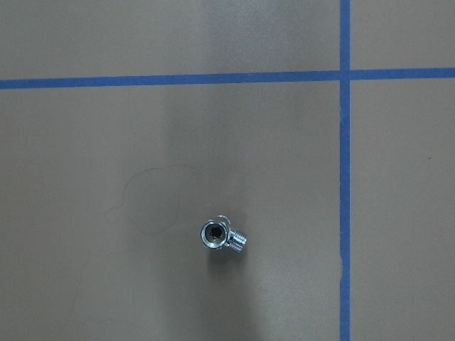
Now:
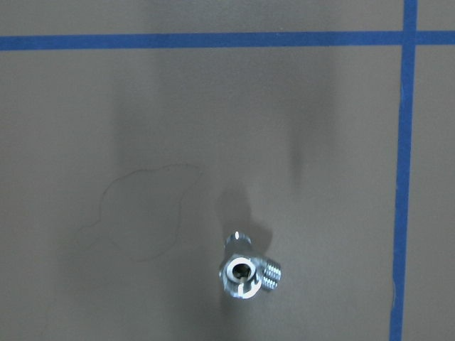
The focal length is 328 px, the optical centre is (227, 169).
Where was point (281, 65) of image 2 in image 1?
[252, 95]
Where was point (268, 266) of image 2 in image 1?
[236, 234]
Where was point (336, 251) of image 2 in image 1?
[295, 232]
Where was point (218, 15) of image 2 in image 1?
[208, 62]
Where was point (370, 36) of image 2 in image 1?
[316, 74]
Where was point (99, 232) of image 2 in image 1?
[121, 213]
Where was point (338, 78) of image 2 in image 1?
[293, 104]
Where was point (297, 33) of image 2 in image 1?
[263, 73]
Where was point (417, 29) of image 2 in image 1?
[350, 68]
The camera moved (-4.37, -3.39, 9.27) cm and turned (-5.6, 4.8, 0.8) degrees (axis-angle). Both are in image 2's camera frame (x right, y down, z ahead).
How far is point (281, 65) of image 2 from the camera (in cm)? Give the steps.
Match in image 1: (252, 95)
Lens distortion: small
Corrected for the turn = (252, 95) rotated by (5.6, -4.8, -0.8) degrees = (223, 61)
Shift in x = 223 − 281 = -58 px
Pixels from centre = 223 − 227 = -4 px
Depth = (focal length × move right − pixels from centre × move ahead) / shift = (328 × (-4.37) − (-4) × 9.27) / (-58) = (-1433.36 − (-37.08)) / (-58) = -1396.28 / (-58) = 24.1 cm
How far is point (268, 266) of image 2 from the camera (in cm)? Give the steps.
Match in image 1: (236, 234)
Lens distortion: small
Corrected for the turn = (236, 234) rotated by (5.6, -4.8, -0.8) degrees = (209, 201)
Shift in y = 201 − 266 = -65 px
Pixels from centre = 201 − 169 = 32 px
Depth = (focal length × move down − pixels from centre × move ahead) / shift = (328 × (-3.39) − 32 × 9.27) / (-65) = (-1111.92 − 296.64) / (-65) = -1408.56 / (-65) = 21.7 cm
